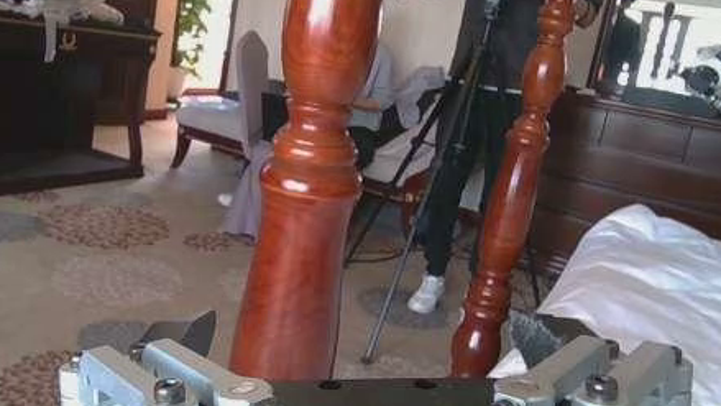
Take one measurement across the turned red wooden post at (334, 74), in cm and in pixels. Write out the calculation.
True span ≈ 6.4 cm
Endpoints: (284, 67), (364, 79)
Apparent span = √((364 − 284)² + (79 − 67)²) = 81 px
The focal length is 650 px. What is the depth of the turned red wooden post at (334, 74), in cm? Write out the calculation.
Depth = focal length × true span / apparent span = 650 × 6.4 / 81 = 51.4 cm
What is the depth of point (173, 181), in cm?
363.2
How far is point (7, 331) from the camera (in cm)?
179.9
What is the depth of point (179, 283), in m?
2.309
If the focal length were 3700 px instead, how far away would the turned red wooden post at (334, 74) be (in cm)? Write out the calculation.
Depth = focal length × true span / apparent span = 3700 × 6.4 / 81 = 292.3 cm
